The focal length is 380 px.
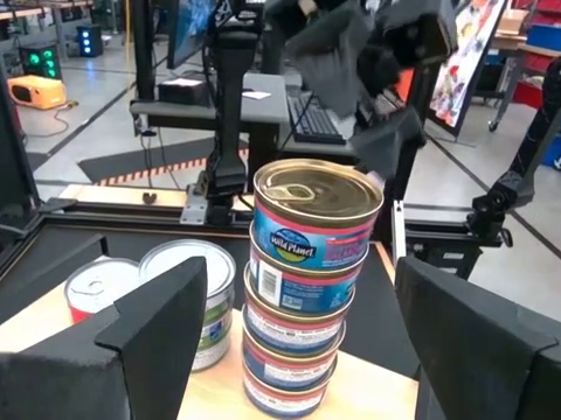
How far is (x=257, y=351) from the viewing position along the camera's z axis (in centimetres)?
29.2

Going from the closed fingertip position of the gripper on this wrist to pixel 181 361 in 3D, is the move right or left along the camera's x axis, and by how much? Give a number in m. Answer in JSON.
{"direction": "left", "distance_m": 0.028}

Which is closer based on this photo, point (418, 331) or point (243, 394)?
point (418, 331)

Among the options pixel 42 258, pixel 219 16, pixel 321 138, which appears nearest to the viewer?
pixel 219 16

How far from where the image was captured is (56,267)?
413 mm

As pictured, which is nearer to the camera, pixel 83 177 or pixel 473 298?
pixel 473 298

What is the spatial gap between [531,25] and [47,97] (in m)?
6.238

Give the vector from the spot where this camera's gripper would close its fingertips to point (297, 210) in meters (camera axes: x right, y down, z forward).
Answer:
(0.004, -0.020, 0.118)

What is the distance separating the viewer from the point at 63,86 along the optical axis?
4.481m

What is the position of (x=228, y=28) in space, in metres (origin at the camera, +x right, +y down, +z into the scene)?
(-0.084, -0.292, 0.607)

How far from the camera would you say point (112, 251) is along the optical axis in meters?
0.724

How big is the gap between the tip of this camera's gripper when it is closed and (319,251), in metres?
0.125

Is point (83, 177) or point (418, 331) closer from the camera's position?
point (418, 331)

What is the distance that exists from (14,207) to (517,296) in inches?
101.40

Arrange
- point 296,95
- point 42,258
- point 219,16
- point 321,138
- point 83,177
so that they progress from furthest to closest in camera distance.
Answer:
1. point 83,177
2. point 296,95
3. point 321,138
4. point 42,258
5. point 219,16

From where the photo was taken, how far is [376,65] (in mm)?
315

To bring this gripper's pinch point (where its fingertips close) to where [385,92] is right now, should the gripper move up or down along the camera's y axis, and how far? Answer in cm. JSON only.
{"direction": "up", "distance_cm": 12.6}

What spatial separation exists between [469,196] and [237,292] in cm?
318.8

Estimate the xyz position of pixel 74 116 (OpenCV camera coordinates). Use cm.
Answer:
(-225.9, -103.0, 404.8)

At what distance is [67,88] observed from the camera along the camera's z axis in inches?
195.58

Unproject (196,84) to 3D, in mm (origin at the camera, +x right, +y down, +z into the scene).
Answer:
(-252, -377, 1131)

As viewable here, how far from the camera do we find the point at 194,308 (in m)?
0.092

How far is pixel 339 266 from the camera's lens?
0.800 ft

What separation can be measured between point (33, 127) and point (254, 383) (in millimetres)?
4278

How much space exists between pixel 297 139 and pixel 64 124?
3.535 meters

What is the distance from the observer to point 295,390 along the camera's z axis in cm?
30.1

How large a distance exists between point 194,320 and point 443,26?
0.982 ft
